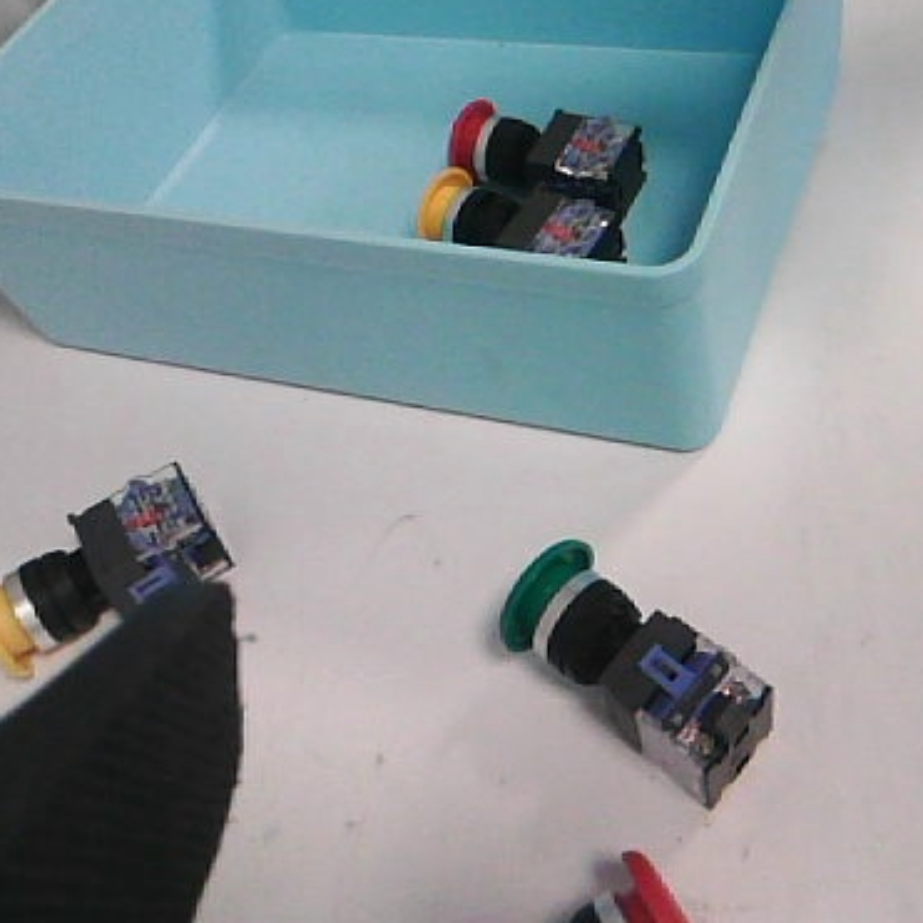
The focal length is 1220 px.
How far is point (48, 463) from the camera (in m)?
0.47
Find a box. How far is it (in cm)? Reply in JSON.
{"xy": [187, 165], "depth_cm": 57.3}
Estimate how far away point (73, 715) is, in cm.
8.4
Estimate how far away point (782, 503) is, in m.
0.40
